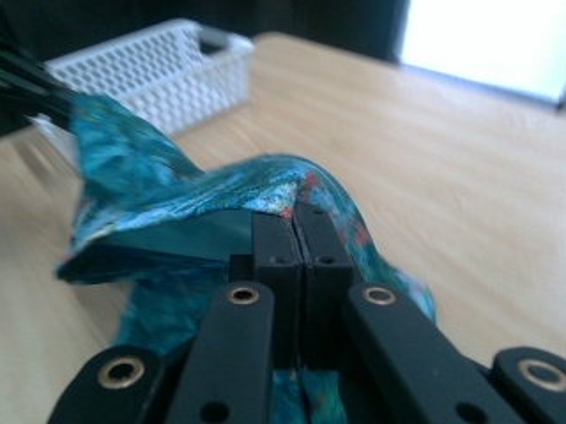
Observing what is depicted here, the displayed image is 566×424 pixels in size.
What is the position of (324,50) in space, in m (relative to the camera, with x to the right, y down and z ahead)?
(0.068, -0.269, 0.643)

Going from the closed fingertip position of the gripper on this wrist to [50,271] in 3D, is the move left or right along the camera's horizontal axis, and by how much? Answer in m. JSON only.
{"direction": "left", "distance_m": 0.197}

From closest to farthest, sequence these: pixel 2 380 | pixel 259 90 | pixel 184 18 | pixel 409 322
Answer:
pixel 409 322 → pixel 2 380 → pixel 259 90 → pixel 184 18

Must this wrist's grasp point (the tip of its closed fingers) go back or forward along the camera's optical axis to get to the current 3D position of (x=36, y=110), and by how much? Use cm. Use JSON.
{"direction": "forward", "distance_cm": 13.3}

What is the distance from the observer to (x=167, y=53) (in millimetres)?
560

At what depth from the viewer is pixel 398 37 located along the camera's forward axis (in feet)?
5.726

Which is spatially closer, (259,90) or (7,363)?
(7,363)

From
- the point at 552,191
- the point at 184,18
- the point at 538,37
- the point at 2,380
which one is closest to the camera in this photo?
the point at 2,380

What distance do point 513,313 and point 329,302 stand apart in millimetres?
247

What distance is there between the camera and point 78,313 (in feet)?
0.916

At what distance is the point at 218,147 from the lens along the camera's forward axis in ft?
1.439

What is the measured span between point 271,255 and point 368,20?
175.7 centimetres

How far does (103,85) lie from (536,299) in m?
0.540

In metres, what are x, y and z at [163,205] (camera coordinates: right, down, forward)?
(-0.045, -0.002, 0.140)

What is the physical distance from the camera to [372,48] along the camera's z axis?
66.32 inches

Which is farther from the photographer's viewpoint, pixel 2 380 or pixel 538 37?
pixel 538 37

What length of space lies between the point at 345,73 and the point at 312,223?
523 millimetres

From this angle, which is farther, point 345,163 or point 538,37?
point 538,37

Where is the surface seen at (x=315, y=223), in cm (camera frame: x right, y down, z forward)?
(0.8, 0.3, 9.8)

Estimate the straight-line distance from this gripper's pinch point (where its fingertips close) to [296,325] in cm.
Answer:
3.6

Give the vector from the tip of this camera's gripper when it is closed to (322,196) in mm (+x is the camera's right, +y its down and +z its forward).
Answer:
(14, -12, 30)

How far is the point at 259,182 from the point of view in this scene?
0.123m

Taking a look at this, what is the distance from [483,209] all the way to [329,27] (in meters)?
1.514

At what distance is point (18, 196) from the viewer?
386 millimetres

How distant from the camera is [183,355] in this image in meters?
0.062

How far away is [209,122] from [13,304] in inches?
11.59

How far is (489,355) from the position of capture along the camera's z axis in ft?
0.821
